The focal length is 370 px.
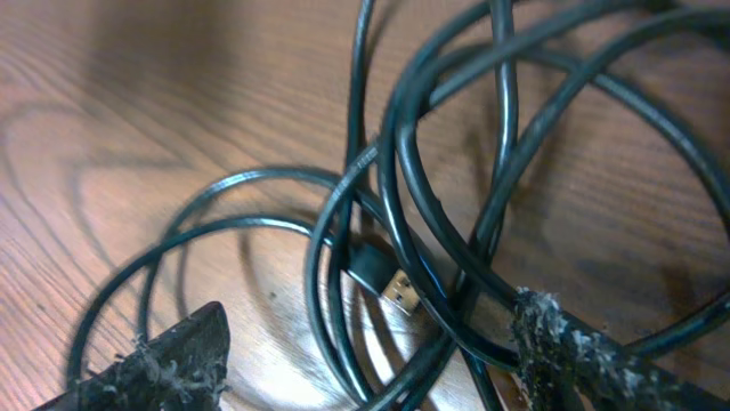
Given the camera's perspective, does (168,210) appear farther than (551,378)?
Yes

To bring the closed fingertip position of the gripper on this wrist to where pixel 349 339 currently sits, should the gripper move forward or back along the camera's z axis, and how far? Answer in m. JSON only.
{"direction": "forward", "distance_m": 0.045}

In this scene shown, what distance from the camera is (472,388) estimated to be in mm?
126

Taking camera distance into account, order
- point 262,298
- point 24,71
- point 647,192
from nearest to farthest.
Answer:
point 647,192
point 262,298
point 24,71

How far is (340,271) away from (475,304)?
5.2 cm

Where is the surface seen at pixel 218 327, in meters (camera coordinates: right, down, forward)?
(-0.035, 0.030, 0.089)

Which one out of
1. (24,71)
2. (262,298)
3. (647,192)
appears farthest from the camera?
(24,71)

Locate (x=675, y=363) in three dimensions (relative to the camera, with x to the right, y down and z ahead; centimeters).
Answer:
(9.2, 4.7, 10.7)

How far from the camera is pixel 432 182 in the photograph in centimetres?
14.6

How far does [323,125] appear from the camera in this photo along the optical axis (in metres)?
0.170

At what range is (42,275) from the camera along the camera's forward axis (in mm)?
226

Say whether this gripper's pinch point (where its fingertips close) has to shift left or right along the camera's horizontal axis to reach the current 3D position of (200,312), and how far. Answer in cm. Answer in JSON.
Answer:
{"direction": "left", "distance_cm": 3.8}

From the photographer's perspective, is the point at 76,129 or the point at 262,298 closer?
the point at 262,298

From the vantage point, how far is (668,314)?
0.362ft

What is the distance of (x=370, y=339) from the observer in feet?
0.468

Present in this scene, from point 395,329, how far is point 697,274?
9.6cm

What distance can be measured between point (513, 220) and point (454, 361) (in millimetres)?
54

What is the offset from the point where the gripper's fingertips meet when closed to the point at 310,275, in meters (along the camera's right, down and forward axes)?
(-0.020, -0.007, 0.050)

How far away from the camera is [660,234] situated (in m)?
0.115

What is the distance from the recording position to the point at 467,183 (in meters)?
0.140

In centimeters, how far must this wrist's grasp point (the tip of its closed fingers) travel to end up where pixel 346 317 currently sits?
5.4

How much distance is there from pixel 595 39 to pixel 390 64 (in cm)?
7.8

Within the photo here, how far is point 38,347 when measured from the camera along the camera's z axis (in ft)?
0.705

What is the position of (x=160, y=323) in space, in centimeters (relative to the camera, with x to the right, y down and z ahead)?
(-10.1, 6.0, 18.3)

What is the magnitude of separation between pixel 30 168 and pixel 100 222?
0.305ft

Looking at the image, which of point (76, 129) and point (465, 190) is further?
point (76, 129)

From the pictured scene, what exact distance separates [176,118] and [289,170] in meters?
0.087
